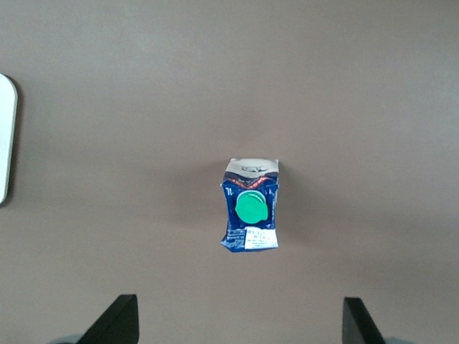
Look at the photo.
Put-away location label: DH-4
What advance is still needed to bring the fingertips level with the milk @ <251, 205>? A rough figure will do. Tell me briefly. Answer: Around 20 centimeters forward.
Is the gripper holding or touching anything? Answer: No, the gripper is open and isn't holding or touching anything.
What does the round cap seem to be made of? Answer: It seems to be made of plastic.
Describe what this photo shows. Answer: A small blue and white carton with a green round cap lies on a plain greyish-beige surface. The dark tips of a gripper show at the bottom edge, and part of a white object with rounded corners shows at the left edge.
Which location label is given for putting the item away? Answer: DH-4
